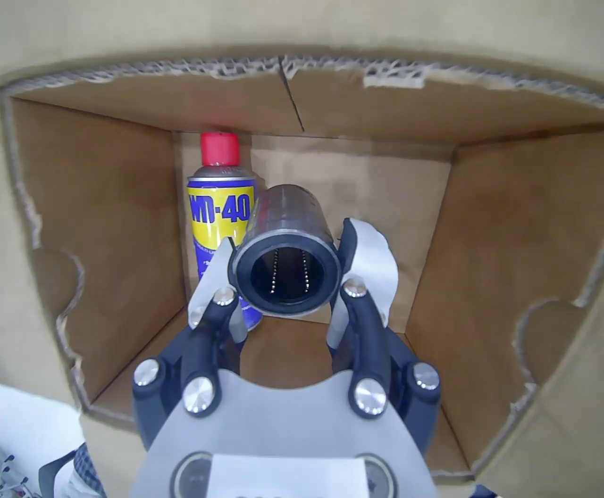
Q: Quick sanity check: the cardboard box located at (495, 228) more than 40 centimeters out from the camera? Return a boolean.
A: False
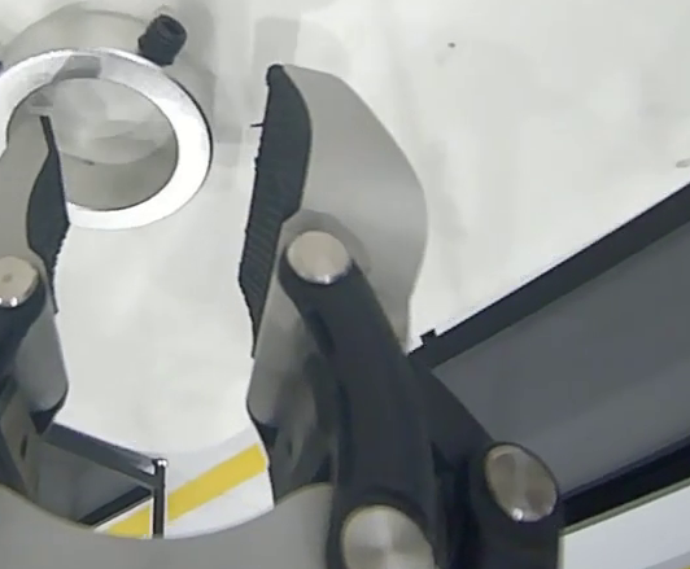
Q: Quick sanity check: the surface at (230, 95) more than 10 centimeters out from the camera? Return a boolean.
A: True
